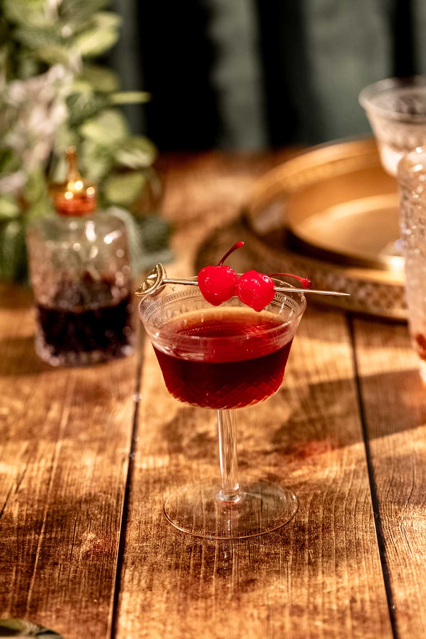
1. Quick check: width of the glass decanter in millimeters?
Around 70 mm across.
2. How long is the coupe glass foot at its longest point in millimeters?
76 mm.
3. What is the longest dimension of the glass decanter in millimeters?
It's 154 mm long.
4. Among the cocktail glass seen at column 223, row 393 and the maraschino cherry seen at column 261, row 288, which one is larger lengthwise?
the cocktail glass
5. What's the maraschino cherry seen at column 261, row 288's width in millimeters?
Roughly 20 mm.
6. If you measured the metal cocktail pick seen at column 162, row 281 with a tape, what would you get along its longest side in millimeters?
Roughly 112 mm at its longest.
